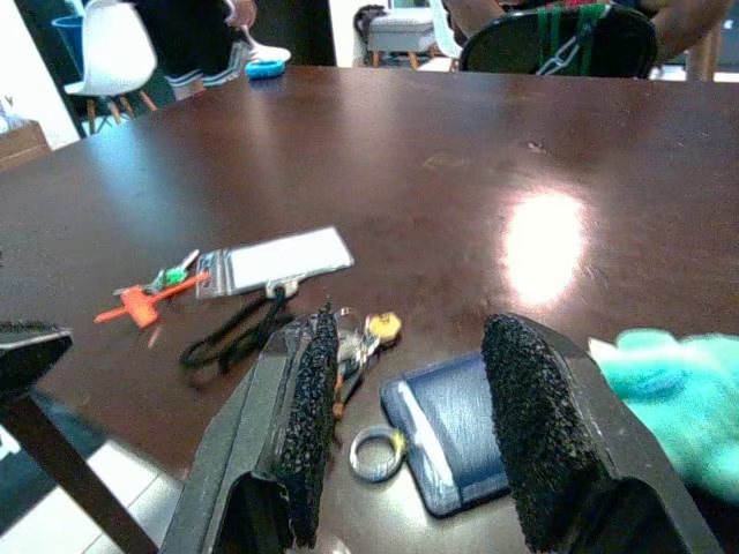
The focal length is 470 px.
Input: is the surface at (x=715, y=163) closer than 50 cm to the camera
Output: yes
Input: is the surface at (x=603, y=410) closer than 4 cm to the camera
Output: no
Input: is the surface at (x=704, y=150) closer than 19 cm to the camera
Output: no
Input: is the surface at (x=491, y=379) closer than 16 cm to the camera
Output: yes
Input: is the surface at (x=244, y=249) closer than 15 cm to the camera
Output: no
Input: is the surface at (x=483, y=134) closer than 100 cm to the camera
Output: yes
